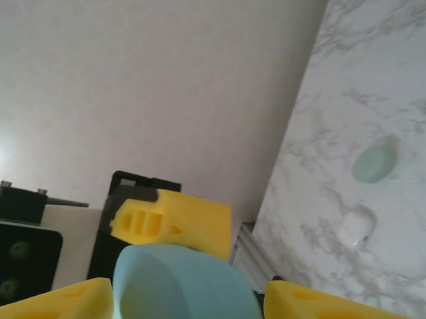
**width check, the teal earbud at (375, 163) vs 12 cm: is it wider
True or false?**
false

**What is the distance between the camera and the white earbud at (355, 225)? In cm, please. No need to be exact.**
45 cm

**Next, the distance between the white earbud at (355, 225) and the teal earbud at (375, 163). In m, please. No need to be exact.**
0.10 m

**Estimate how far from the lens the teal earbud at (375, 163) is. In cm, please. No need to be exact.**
43 cm

